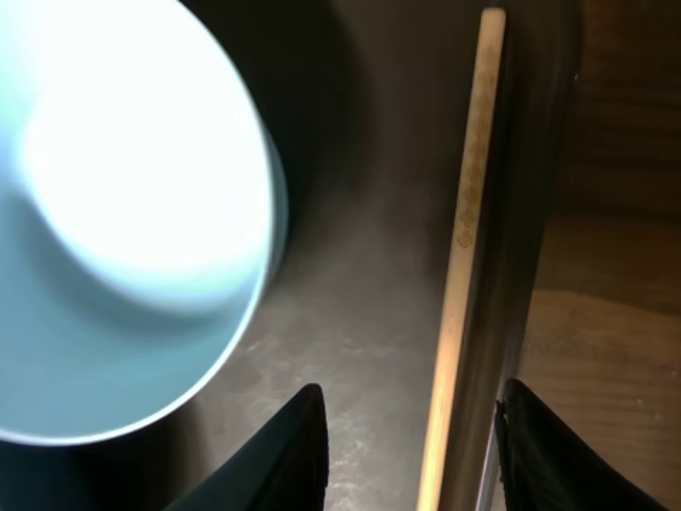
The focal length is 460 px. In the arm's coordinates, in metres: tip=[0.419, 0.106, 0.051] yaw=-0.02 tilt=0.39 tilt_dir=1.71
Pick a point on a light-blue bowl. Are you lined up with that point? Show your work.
Light-blue bowl: at (78, 364)
Where the gripper would land: (416, 349)
Error right in the image: about -0.102 m
Error up in the image: about -0.001 m
Image right, in the arm's axes = (cos(yaw), sin(yaw)) = (cos(-0.02), sin(-0.02)) = (1.000, -0.020)
Image up, in the arm's axes = (-sin(yaw), cos(yaw)) = (0.020, 1.000)
Move = error right * image right + error up * image up = -0.102 * (1.000, -0.020) + (-0.001) * (0.020, 1.000) = (-0.102, 0.001) m
Goal = tip + move = (0.419, 0.106) + (-0.102, 0.001) = (0.317, 0.107) m
Length of the move = sqrt((-0.102)^2 + 0.001^2) = 0.102 m
Lined up (within 0.02 m)? 0.102 >= 0.02, so no
